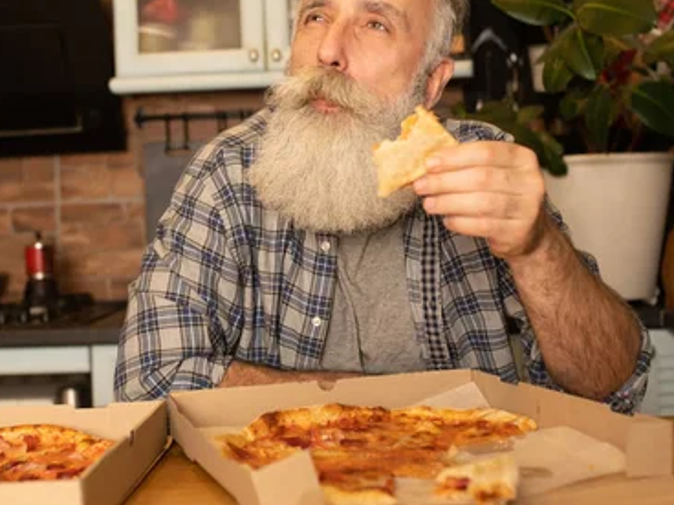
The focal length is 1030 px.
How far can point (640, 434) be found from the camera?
884 millimetres

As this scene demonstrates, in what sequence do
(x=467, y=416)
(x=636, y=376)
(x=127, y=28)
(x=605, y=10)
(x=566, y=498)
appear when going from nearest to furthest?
(x=566, y=498) → (x=467, y=416) → (x=636, y=376) → (x=605, y=10) → (x=127, y=28)

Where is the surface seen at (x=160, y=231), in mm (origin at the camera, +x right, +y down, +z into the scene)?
(-317, -38, 1823)

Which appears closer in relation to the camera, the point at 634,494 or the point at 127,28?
the point at 634,494

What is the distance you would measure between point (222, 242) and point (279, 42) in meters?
1.40

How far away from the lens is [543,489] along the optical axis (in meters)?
0.85

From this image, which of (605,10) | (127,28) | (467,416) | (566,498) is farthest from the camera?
(127,28)

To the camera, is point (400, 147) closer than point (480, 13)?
Yes

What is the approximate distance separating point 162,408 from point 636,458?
1.59 feet

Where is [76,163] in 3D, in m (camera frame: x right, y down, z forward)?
(-0.88, -0.30, 3.39)

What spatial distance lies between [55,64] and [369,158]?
166 centimetres

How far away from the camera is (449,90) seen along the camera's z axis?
130 inches

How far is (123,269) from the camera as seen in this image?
3.40 meters

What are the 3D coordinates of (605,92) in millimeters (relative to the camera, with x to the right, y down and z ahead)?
(705, -423, 2735)

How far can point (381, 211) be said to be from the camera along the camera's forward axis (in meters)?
1.82

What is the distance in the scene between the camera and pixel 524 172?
1202 mm

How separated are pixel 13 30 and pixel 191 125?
64 cm

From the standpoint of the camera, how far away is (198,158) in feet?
6.21

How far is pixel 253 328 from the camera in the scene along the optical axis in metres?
1.82

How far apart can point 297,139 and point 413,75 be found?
0.96 feet

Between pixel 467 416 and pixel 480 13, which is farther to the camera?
pixel 480 13

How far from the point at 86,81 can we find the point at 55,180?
1.34 ft

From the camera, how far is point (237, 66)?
10.0ft
